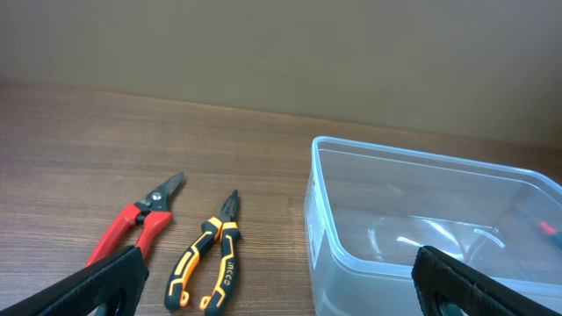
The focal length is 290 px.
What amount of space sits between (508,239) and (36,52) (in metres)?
0.835

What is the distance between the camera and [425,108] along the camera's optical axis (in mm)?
658

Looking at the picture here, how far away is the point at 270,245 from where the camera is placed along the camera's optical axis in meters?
0.319

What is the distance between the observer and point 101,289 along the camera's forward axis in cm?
7.3

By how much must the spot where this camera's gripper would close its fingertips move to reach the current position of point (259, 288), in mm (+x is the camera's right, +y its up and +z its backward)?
(-20, -90, -177)

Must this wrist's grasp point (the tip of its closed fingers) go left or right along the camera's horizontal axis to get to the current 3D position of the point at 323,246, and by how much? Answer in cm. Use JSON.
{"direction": "right", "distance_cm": 3.6}

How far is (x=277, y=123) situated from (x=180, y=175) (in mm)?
256

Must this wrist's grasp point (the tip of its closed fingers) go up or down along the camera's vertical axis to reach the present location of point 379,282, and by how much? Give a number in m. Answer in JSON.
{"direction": "down", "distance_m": 0.053}

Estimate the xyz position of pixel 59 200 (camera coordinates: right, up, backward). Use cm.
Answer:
(-24.9, -4.7, -31.6)

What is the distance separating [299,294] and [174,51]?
480 mm

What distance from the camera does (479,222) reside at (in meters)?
0.407

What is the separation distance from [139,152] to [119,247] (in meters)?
0.175

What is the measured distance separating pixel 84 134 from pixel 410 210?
494mm

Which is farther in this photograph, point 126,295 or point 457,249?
point 457,249

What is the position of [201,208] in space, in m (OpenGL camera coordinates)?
(-0.097, -0.060, -0.347)

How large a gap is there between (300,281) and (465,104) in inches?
24.04

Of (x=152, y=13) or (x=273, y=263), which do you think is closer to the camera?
(x=273, y=263)

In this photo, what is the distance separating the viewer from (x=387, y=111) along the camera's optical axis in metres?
0.654

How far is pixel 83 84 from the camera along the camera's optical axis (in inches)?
22.04

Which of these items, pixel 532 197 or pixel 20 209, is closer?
pixel 20 209

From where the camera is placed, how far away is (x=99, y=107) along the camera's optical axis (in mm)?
510

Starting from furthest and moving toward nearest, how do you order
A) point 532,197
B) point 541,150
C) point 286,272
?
1. point 541,150
2. point 532,197
3. point 286,272

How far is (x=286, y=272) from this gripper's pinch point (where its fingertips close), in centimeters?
21.4

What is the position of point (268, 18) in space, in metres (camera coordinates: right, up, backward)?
(-0.024, 0.256, -0.519)

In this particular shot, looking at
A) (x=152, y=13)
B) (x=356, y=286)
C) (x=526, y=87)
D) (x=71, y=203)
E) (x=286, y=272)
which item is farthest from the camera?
(x=526, y=87)

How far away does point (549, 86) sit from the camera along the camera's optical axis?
65.2cm

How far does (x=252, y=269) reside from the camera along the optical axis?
0.288m
